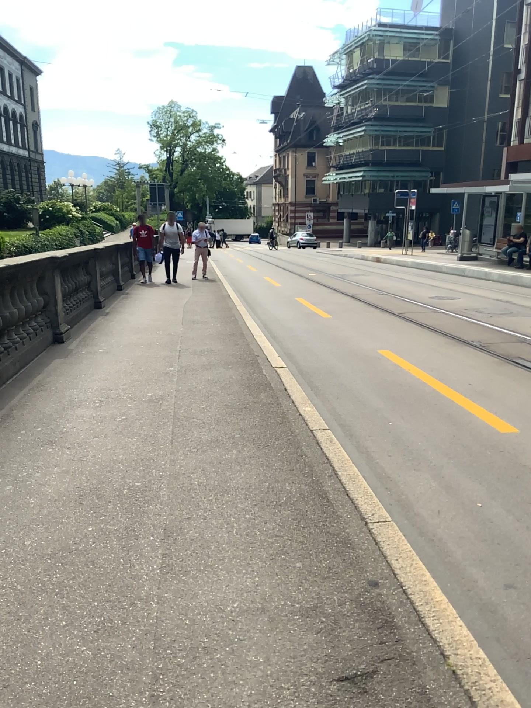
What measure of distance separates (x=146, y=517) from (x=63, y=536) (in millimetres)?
404

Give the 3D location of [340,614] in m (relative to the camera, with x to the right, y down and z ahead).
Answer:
(0.29, 1.02, 2.23)

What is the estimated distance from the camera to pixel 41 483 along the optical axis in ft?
10.9

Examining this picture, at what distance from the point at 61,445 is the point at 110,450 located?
381 millimetres

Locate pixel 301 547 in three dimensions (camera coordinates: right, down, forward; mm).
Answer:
(171, 927, 2699)

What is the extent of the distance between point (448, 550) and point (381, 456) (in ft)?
4.03

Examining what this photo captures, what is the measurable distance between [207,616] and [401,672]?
721 millimetres

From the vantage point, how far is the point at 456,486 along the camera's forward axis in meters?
3.60

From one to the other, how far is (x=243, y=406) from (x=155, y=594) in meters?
2.56

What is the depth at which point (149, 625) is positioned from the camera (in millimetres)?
2154

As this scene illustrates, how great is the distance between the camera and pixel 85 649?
202 cm

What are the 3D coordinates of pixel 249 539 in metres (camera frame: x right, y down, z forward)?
(-0.07, 0.91, 2.77)

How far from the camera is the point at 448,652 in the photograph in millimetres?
2041

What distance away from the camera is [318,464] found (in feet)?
12.1

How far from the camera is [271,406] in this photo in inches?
192

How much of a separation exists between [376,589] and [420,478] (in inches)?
56.5

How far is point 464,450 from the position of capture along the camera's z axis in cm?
422

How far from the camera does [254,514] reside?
3012mm
